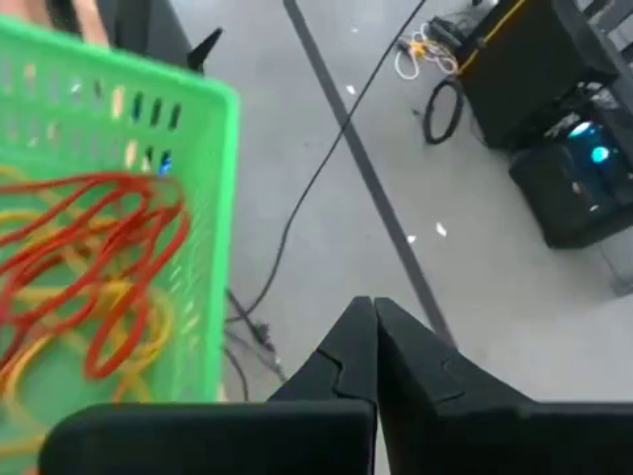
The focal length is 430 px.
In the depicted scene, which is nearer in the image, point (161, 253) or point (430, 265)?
point (161, 253)

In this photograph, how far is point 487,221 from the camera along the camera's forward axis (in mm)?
1818

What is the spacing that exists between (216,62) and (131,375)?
1.629 metres

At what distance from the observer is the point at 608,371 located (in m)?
1.739

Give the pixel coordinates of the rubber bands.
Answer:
[63, 257]

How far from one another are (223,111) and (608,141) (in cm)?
198.5

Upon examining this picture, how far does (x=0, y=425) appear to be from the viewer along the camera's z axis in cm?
13.6

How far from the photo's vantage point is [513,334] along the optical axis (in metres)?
1.604

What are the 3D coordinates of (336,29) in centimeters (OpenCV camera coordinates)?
(9.7, -95.5, 197.6)

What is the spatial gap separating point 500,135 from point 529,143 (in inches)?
7.73

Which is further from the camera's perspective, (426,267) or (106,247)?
(426,267)

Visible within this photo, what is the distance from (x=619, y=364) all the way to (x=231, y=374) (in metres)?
1.680

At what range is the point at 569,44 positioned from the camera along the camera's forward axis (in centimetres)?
160.3

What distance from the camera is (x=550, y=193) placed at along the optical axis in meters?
1.889

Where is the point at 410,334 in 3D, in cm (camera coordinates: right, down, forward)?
(1.8, 1.9, 8.3)

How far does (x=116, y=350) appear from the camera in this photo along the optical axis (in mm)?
149

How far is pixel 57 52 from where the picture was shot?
0.500 feet

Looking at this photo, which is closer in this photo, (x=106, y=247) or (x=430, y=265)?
(x=106, y=247)
